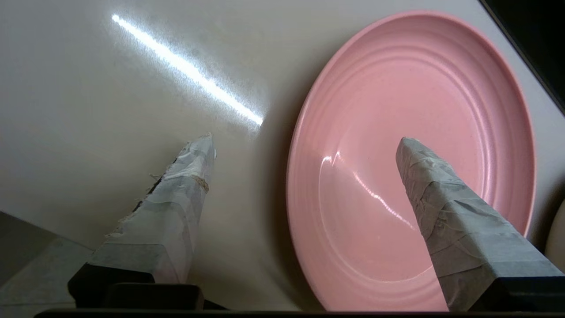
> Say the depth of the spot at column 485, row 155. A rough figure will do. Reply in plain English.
The estimated depth of the spot at column 485, row 155 from the camera is 22 cm.
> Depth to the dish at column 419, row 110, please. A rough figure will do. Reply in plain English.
The dish at column 419, row 110 is at a depth of 19 cm.
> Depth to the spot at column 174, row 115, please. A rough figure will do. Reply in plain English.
The spot at column 174, row 115 lies at roughly 13 cm from the camera.
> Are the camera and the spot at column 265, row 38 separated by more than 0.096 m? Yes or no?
yes
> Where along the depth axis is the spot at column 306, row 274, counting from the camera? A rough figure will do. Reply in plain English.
The spot at column 306, row 274 is at a depth of 14 cm.
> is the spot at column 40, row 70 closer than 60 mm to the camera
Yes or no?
no
